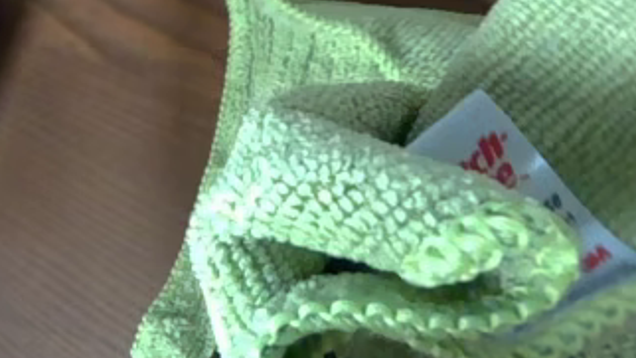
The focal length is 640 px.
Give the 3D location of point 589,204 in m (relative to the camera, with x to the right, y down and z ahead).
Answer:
(0.053, 0.005, 0.131)

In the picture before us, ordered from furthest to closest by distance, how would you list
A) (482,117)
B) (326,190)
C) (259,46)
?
(259,46)
(482,117)
(326,190)

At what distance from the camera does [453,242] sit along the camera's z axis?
0.259ft

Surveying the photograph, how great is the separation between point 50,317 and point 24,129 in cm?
7.9

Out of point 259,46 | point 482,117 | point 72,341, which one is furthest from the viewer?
point 72,341

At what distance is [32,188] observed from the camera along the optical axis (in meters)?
0.256

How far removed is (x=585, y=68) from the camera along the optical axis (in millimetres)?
129

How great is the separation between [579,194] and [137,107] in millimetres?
164

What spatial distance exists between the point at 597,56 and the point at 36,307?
217mm

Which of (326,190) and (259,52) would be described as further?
(259,52)

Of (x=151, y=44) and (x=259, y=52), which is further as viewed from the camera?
(x=151, y=44)

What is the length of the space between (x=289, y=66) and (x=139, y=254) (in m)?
0.094

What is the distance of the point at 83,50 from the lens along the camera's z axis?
254 millimetres

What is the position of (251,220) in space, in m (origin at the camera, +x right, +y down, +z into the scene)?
(-0.009, 0.005, 0.083)

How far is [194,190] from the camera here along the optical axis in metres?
0.223

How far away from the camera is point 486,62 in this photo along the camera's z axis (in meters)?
0.134

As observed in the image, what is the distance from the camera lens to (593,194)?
13.1cm

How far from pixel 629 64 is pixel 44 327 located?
0.717 feet

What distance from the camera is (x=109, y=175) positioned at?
0.240 metres

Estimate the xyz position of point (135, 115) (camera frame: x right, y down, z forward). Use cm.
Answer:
(-7.0, -2.4, 23.8)

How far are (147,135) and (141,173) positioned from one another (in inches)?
0.56

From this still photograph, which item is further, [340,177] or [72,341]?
[72,341]

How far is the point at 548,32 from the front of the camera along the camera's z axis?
5.10 inches
